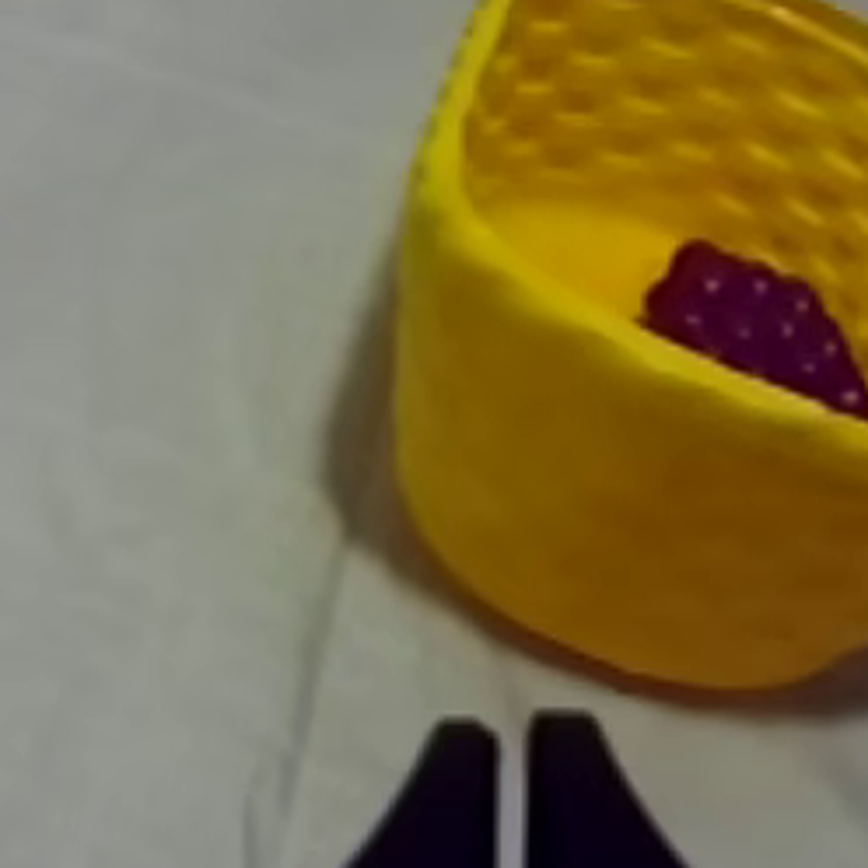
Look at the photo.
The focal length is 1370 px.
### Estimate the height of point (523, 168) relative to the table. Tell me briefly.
Its height is 2 cm.

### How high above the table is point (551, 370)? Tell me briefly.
Its height is 9 cm.

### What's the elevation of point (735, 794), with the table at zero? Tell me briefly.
It's 0 cm up.

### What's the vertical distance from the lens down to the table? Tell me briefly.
It's 26 cm up.

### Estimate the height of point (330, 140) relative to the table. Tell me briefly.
It's 0 cm up.

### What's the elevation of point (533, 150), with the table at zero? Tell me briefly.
Its height is 3 cm.

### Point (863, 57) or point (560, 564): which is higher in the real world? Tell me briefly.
It's point (863, 57).

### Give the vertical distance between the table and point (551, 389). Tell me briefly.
It's 9 cm up.

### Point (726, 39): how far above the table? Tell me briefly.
Its height is 8 cm.

